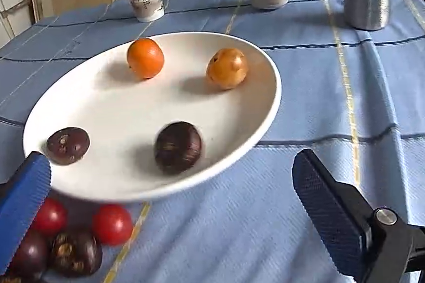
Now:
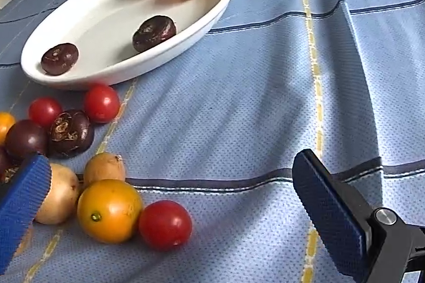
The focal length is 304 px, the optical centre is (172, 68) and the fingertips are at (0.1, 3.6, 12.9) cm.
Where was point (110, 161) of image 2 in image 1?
out of view
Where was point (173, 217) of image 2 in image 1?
out of view
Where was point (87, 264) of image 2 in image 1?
out of view
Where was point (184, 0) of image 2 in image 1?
[213, 93]
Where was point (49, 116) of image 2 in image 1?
[52, 224]
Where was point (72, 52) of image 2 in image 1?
[82, 142]
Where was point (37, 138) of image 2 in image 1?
[37, 249]
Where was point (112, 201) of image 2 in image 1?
out of view
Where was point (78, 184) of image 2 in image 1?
out of view
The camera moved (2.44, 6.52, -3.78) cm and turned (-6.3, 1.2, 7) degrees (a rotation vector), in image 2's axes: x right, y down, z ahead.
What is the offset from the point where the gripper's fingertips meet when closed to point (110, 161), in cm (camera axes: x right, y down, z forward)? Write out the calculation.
Match in image 1: out of view, so can't triangulate
Estimated depth ~ 18.0 cm
Right of the camera ~ -3.9 cm
Down from the camera ~ 5.8 cm
From the fingertips = (right, down, depth) - fingertips = (-3.9, 5.8, 18.0) - (0.1, 3.6, 12.9) = (-4.0, 2.2, 5.1) cm
If I closed now, would that point be between the fingertips? no
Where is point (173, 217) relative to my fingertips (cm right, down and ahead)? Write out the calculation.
Match in image 1: out of view, so can't triangulate
Estimated depth ~ 13.6 cm
Right of the camera ~ 0.0 cm
Down from the camera ~ 7.3 cm
From the fingertips = (right, down, depth) - fingertips = (0.0, 7.3, 13.6) - (0.1, 3.6, 12.9) = (-0.1, 3.7, 0.7) cm
If I closed now, would that point be between the fingertips? no
